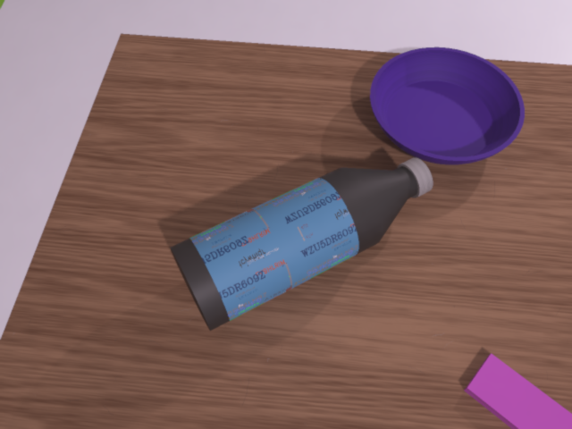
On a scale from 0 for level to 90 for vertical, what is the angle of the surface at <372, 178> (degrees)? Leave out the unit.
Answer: 27
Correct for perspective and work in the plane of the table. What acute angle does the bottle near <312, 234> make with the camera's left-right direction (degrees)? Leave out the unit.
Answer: 29
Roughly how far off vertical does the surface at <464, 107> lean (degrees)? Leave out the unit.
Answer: 90
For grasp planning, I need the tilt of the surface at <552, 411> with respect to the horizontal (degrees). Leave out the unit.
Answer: 0
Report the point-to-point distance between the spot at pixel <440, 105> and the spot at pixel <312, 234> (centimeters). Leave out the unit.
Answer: 22
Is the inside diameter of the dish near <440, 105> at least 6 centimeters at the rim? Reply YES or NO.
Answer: YES
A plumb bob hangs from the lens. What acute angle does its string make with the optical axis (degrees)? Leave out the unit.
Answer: 31
